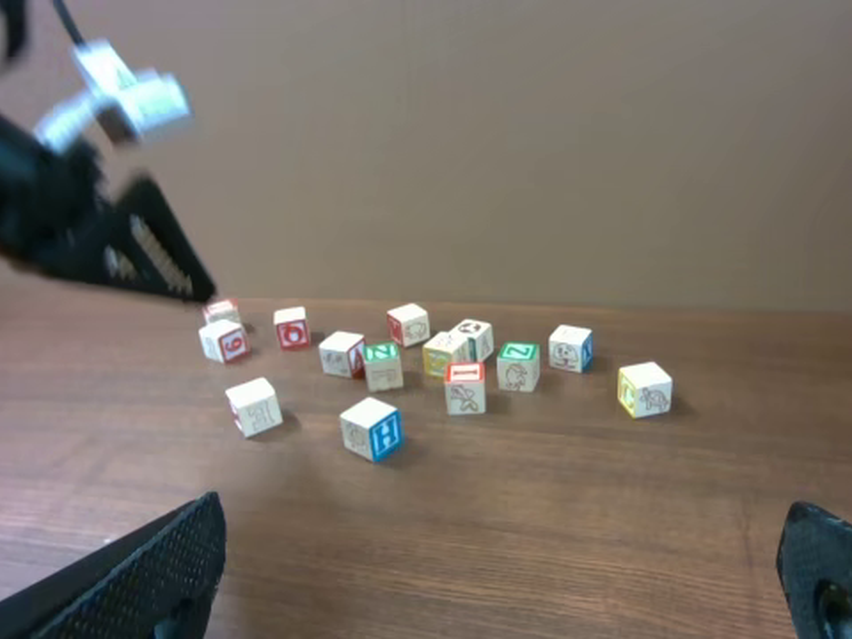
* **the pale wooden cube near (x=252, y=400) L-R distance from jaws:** Left: 0.192 metres.
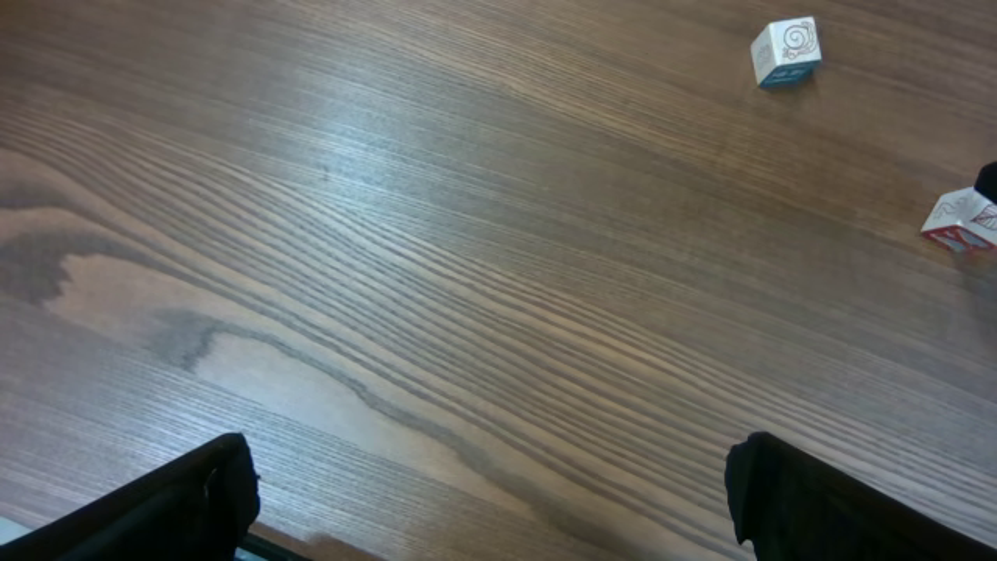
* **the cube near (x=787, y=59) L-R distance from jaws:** Right: 0.190 metres.
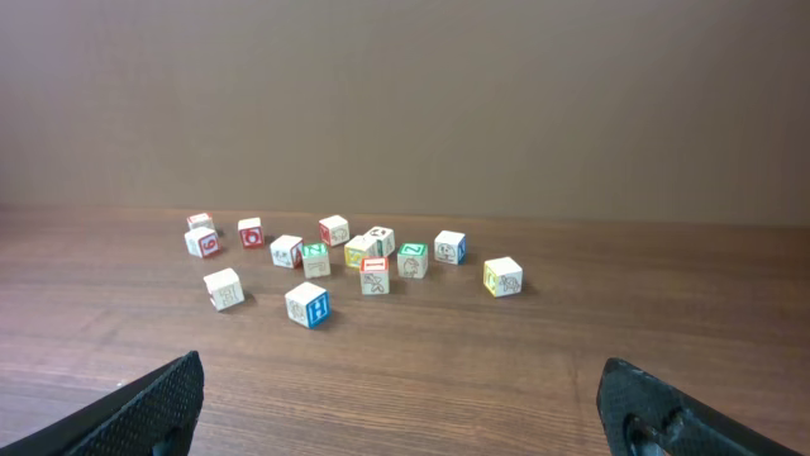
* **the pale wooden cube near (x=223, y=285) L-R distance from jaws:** Left: 0.192 metres.
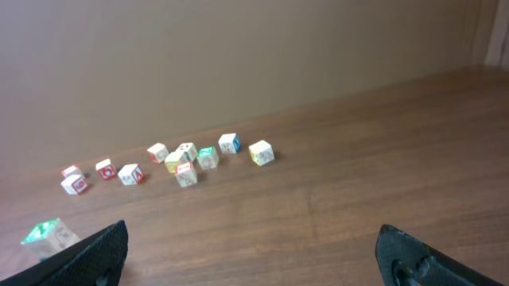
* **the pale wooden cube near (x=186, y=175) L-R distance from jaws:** Left: 0.116 metres.
